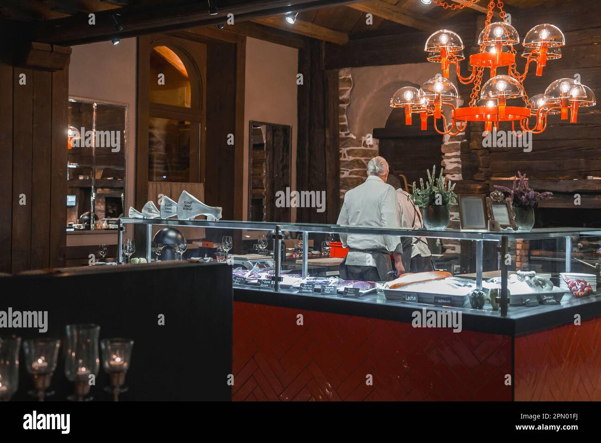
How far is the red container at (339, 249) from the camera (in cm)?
437.5
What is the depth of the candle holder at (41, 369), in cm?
200.2
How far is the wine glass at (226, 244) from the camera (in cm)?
479.3
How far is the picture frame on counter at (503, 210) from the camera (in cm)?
377.7
